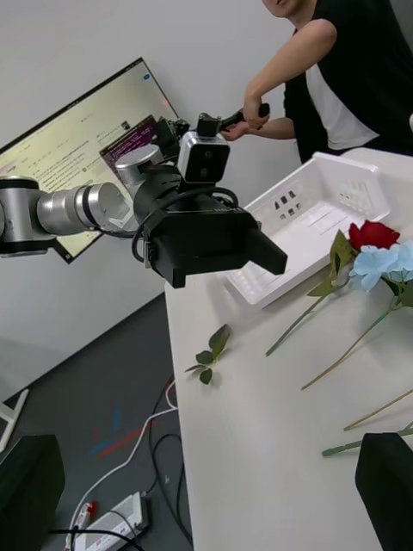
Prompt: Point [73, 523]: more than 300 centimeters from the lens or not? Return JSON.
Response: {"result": false}

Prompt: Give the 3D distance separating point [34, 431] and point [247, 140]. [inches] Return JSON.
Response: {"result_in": 103.4}

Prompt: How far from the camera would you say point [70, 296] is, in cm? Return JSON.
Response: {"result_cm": 270.5}

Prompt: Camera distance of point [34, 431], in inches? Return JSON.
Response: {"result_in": 97.2}

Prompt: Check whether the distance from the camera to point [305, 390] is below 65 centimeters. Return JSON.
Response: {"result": true}

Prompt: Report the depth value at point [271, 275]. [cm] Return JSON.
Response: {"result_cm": 77.1}

